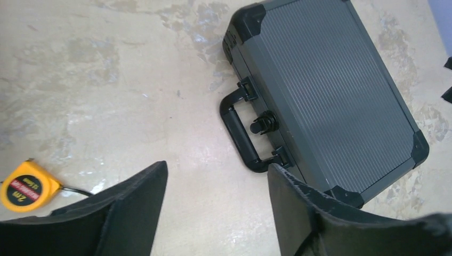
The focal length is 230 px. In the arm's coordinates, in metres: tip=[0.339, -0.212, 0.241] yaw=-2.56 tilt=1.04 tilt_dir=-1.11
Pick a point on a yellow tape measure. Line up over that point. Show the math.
Yellow tape measure: pixel (30, 186)
Spot straight below the gripper: (193, 170)
Offset right in the picture ≈ -0.215 m
Offset up in the picture ≈ -0.025 m
Picture right, in the arm's axes = (cos(yaw), sin(yaw)) = (cos(-2.56), sin(-2.56)) = (-0.836, -0.549)
Picture up, in the arm's axes = (-sin(yaw), cos(yaw)) = (0.549, -0.836)
Move = offset right × picture right + offset up × picture up = -0.215 × (-0.836, -0.549) + (-0.025) × (0.549, -0.836) = (0.166, 0.139) m
Target = tip + move = (0.339, -0.212) + (0.166, 0.139) = (0.505, -0.073) m
Length of the move = √(0.166² + 0.139²) = 0.217 m
Lined up to begin with (within 0.02 m)? 0.217 ≥ 0.02, so no
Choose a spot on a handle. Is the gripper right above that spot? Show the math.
Handle: pixel (255, 164)
Spot straight below the gripper: (193, 170)
Offset right in the picture ≈ 0.099 m
Offset up in the picture ≈ 0.012 m
Picture right, in the arm's axes = (cos(yaw), sin(yaw)) = (cos(-2.56), sin(-2.56)) = (-0.836, -0.549)
Picture up, in the arm's axes = (-sin(yaw), cos(yaw)) = (0.549, -0.836)
Move = offset right × picture right + offset up × picture up = 0.099 × (-0.836, -0.549) + 0.012 × (0.549, -0.836) = (-0.076, -0.064) m
Target = tip + move = (0.339, -0.212) + (-0.076, -0.064) = (0.263, -0.276) m
Length of the move = √((-0.076)² + (-0.064)²) = 0.099 m
Lined up (within 0.02 m)? 0.099 ≥ 0.02, so no
